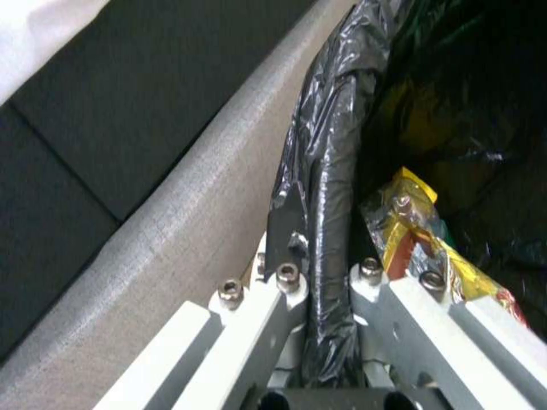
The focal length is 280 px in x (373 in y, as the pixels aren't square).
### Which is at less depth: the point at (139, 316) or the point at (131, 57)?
the point at (131, 57)

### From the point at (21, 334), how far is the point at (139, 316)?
~9.6 cm

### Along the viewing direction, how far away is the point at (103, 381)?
~30.9 cm

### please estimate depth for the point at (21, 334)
~23.6 cm

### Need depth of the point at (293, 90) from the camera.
~37.6 cm

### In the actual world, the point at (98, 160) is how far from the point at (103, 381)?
~19.7 cm

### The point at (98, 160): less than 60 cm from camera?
yep

